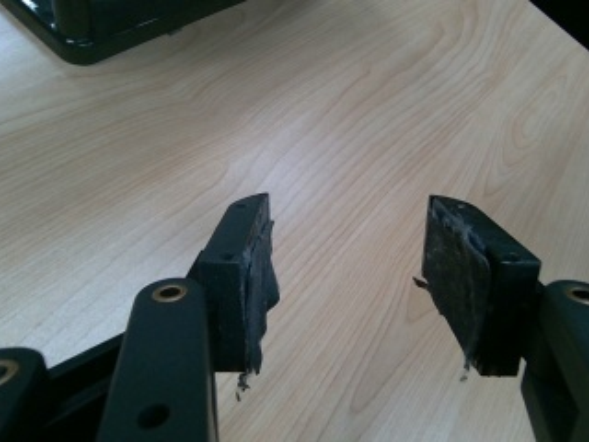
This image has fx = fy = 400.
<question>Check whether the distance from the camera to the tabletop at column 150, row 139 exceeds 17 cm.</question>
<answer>yes</answer>
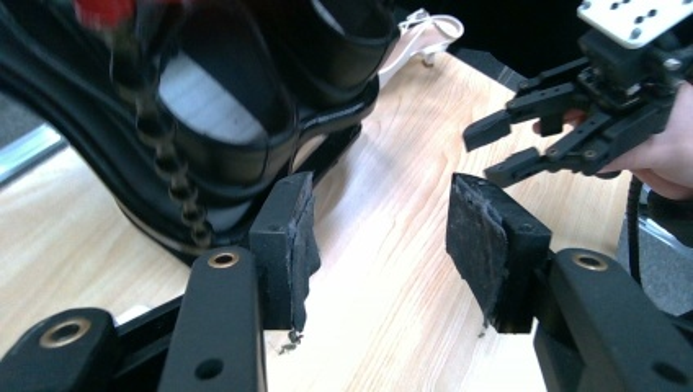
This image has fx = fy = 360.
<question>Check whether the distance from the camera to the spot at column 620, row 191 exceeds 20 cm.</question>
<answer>yes</answer>
